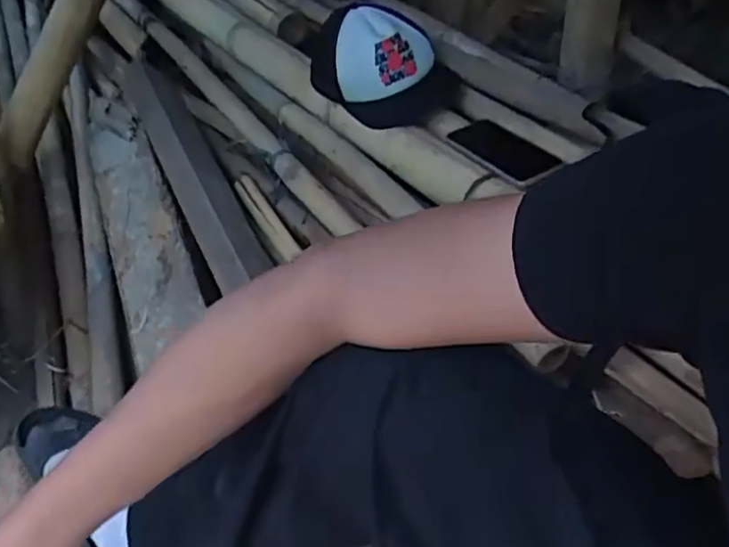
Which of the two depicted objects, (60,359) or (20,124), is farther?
(20,124)

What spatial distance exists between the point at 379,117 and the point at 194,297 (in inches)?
14.85

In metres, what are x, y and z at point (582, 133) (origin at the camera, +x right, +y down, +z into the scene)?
(0.290, -0.186, 0.903)

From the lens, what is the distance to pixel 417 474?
1.152ft

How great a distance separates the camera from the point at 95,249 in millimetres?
1025

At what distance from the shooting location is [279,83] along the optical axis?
1.185 m

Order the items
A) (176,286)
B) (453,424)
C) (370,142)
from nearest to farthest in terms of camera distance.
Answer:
(453,424), (176,286), (370,142)

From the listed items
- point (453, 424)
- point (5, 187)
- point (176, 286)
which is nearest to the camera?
point (453, 424)

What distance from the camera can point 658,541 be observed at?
0.347m

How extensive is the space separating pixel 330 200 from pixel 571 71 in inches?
18.58

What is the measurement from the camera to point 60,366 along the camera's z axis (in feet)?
2.978

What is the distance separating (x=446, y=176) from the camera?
91.5cm

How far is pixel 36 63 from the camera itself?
3.570 ft

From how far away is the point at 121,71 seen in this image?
1450 mm

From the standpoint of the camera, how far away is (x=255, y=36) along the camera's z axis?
1.243 metres

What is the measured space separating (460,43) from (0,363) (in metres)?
0.963

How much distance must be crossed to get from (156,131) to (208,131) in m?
0.171

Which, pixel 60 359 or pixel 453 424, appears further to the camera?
pixel 60 359

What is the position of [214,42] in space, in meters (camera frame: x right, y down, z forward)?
(-0.304, -0.470, 1.372)

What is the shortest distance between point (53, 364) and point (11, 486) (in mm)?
174

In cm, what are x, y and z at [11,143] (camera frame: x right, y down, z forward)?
(-59.2, -21.7, 111.9)

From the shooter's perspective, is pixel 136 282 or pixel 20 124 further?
pixel 20 124

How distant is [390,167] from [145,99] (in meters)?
0.470
